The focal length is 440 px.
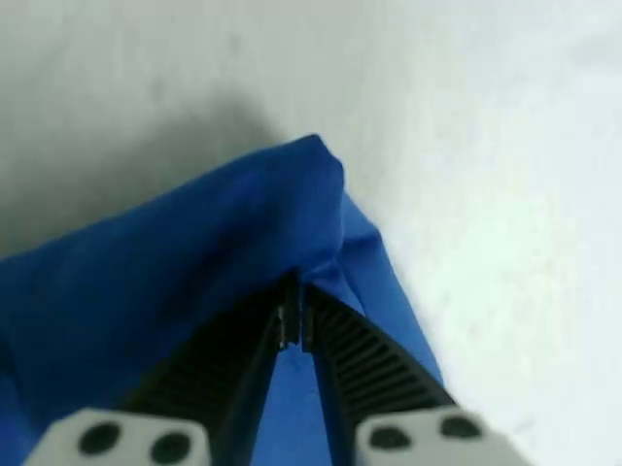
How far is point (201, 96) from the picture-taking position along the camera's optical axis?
0.112m

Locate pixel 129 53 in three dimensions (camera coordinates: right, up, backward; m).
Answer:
(-0.047, 0.044, -0.107)

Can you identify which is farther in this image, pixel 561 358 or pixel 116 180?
pixel 561 358

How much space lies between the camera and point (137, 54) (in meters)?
0.108

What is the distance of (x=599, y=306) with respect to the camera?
145mm

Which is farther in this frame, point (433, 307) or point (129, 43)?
point (433, 307)

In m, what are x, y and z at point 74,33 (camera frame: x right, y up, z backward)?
(-0.059, 0.048, -0.105)

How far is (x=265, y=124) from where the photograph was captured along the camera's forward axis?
117mm

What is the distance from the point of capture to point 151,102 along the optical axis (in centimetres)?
11.1

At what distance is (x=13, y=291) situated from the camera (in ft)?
0.384

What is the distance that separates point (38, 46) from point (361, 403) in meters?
0.110

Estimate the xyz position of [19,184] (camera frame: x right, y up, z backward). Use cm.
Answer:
(-7.8, 1.3, -11.4)

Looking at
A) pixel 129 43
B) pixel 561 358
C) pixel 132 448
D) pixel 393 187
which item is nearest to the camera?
pixel 132 448

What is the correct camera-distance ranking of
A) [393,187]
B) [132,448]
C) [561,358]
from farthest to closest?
[561,358], [393,187], [132,448]

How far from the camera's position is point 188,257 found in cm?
12.0

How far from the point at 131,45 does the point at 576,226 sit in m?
0.135

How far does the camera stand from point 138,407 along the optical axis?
8.2 cm

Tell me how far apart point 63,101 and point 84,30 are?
18 millimetres

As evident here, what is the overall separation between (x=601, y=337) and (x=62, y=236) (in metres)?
0.171

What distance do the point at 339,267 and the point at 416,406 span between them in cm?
5.4

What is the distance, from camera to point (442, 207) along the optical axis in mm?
130

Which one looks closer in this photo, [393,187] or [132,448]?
[132,448]

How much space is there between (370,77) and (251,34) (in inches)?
1.27
